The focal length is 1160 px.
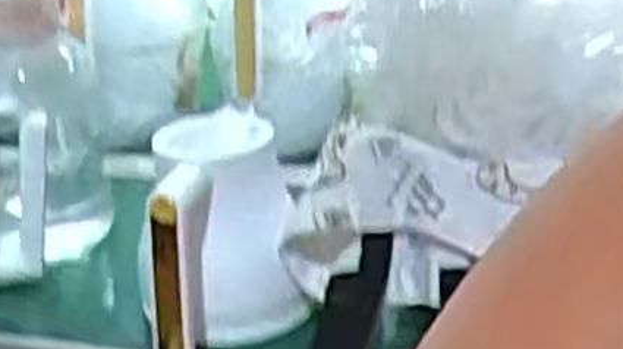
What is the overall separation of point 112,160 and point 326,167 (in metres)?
0.382

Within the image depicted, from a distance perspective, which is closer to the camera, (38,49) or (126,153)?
(38,49)

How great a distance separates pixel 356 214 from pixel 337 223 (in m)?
0.015

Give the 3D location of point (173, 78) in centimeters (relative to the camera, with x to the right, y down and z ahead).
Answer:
(-16.1, -11.3, 135.2)

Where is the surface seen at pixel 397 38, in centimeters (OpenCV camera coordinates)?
(6.0, -9.5, 83.0)

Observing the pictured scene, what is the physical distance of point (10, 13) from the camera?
985 mm

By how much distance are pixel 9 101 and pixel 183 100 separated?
1.295 feet

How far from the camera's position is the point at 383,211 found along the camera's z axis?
2.784ft

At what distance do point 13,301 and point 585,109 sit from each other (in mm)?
497

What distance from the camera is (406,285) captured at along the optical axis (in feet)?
2.703

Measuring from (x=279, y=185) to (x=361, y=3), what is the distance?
14.5cm

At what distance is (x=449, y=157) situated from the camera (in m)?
0.831

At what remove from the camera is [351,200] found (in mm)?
846

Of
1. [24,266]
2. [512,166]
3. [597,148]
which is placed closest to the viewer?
[597,148]

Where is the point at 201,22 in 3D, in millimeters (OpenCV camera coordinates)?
(-145, -200, 1529)

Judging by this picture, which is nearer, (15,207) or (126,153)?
(15,207)

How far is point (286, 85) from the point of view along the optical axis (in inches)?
46.94

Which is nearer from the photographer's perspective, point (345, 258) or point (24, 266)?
point (345, 258)

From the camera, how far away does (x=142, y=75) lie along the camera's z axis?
52.16 inches

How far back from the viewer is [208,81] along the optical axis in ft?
4.675

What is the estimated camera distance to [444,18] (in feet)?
2.653

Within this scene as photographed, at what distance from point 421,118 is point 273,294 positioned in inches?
7.04

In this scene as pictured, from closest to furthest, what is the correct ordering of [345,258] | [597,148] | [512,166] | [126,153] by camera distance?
[597,148]
[512,166]
[345,258]
[126,153]
